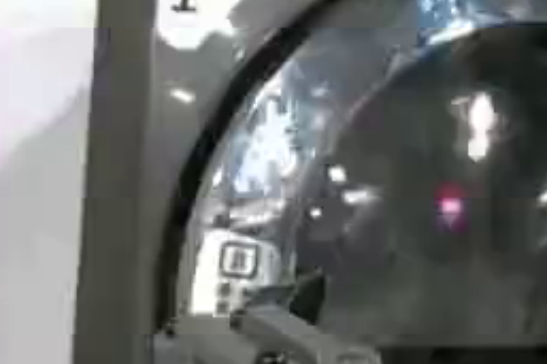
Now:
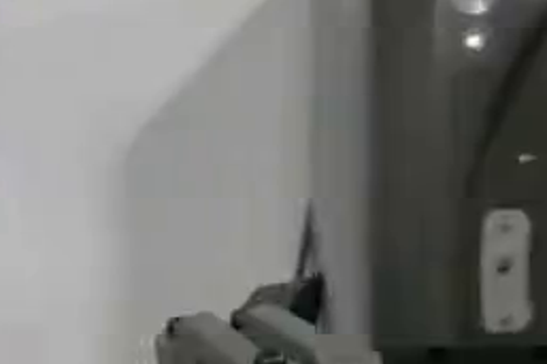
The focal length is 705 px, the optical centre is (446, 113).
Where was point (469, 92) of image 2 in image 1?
[178, 122]
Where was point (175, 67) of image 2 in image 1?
[35, 109]
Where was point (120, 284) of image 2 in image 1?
out of view
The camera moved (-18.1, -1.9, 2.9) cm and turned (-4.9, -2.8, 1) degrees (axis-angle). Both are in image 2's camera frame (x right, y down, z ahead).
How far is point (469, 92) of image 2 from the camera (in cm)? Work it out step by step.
Match in image 1: (178, 122)
Lens distortion: small
Without the rotation = (178, 122) rotated by (4.9, 2.8, -1) degrees = (216, 66)
Disparity in x = 216 - 469 = -253 px
Pixels from centre = 216 - 446 = -230 px
Depth = (focal length * move right - pixels from centre * move ahead) / disparity = (705 * (-18.1) - (-230) * 2.9) / (-253) = (-12760.5 - (-667)) / (-253) = -12093.5 / (-253) = 47.8 cm
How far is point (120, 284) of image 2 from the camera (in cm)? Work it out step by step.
Match in image 1: out of view, so can't triangulate
Estimated depth: about 113.0 cm
